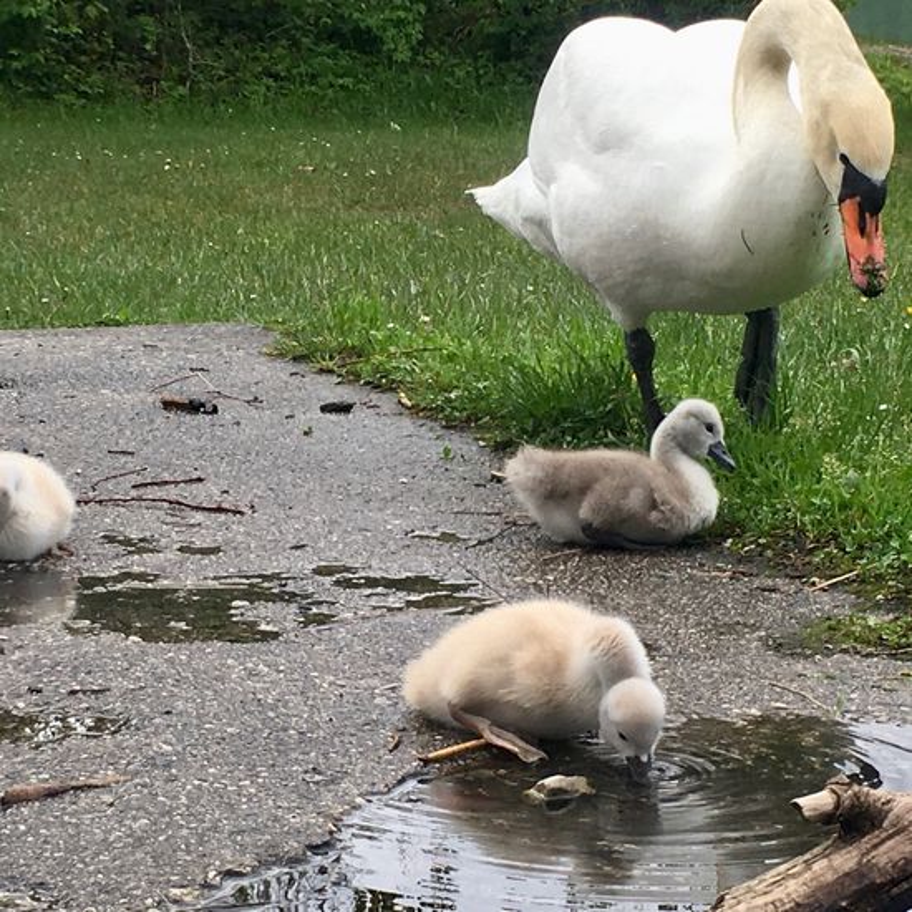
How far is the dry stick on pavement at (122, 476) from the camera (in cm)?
600.8
